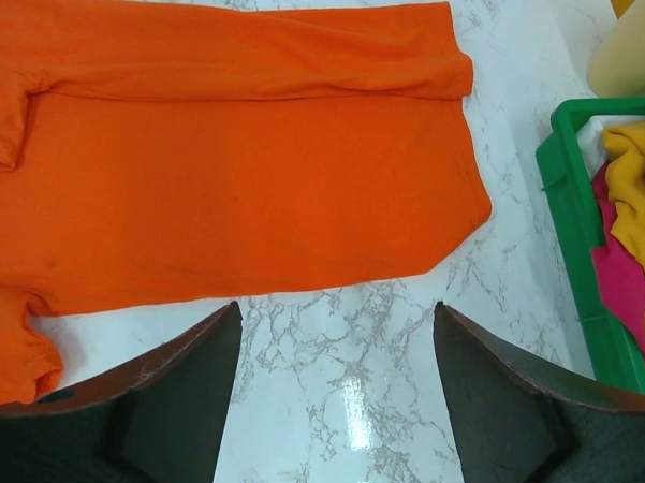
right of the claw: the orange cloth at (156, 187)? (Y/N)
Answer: N
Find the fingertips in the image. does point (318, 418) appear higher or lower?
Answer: lower
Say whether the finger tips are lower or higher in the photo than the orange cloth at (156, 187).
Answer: lower
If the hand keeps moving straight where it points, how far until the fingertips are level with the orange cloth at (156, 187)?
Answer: 19.7 cm
